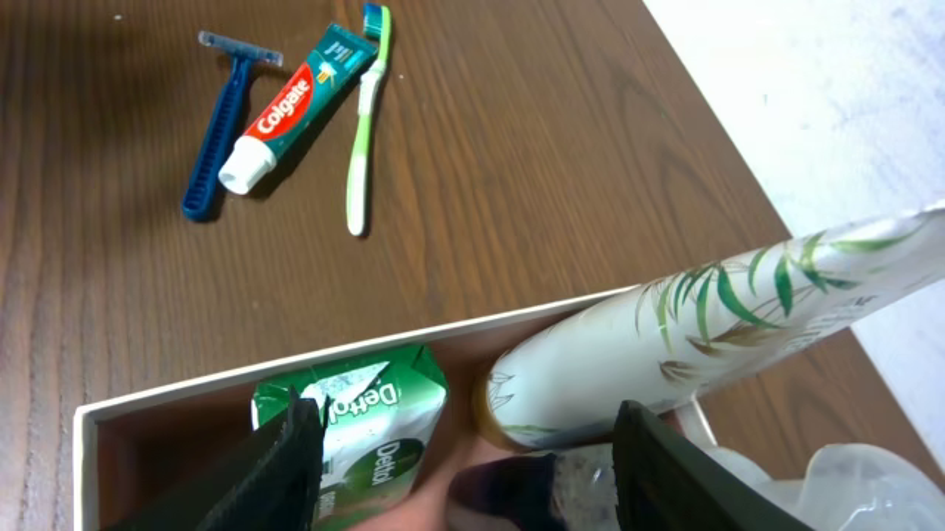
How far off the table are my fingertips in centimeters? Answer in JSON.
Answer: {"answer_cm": 13.9}
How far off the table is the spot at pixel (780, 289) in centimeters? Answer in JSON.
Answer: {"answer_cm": 17.8}
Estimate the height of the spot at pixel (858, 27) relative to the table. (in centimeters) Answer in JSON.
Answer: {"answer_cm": 11.9}
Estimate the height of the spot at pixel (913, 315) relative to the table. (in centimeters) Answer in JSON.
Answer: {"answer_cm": 4.5}
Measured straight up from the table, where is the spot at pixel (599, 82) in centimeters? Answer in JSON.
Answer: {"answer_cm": 0.0}
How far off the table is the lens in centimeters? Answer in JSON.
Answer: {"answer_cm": 23.3}
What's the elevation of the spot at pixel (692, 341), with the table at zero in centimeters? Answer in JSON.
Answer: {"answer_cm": 15.4}
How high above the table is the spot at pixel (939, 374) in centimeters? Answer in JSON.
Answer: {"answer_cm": 3.6}
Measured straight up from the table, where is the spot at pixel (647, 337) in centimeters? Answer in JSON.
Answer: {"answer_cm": 14.2}
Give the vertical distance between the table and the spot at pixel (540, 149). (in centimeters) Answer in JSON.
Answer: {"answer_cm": 0.0}
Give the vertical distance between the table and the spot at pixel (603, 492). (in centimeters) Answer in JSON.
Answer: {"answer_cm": 10.5}
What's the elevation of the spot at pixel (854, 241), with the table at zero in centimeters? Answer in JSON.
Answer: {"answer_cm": 19.2}
